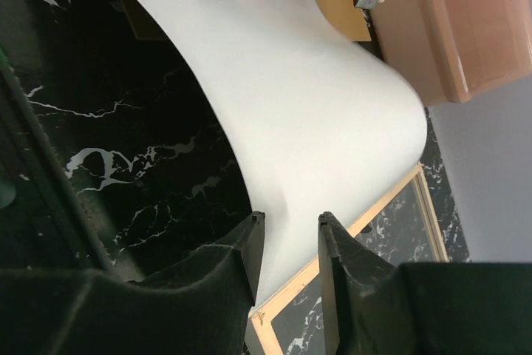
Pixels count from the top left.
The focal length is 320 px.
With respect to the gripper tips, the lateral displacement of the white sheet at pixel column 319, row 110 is 18 mm to the right.
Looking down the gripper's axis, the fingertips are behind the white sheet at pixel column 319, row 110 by 85 mm.
